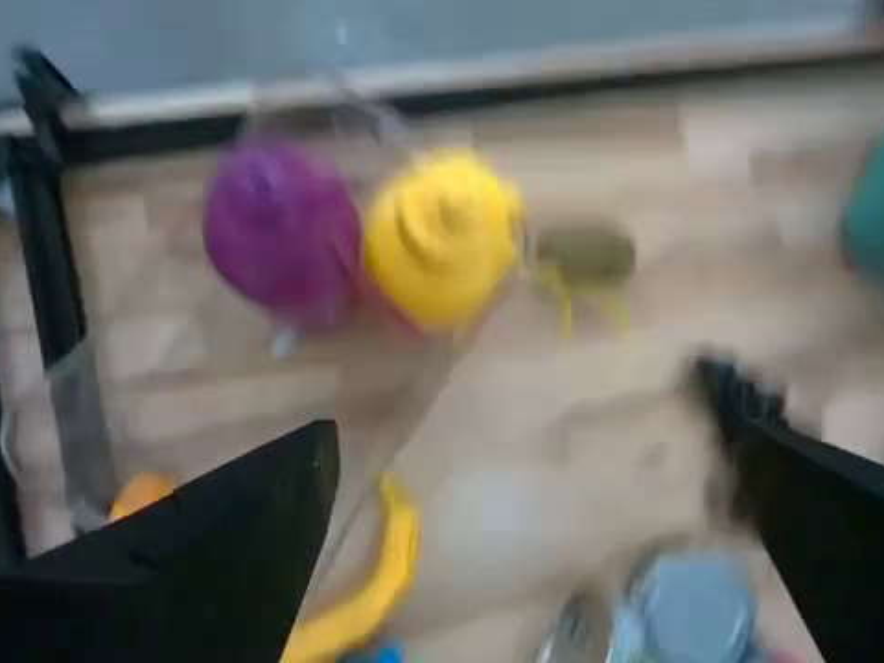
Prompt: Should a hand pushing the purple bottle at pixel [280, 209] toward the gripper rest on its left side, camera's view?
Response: yes

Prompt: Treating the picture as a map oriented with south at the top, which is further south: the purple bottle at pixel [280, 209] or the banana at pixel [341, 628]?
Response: the purple bottle

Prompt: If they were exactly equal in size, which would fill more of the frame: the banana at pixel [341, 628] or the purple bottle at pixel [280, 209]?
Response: the purple bottle

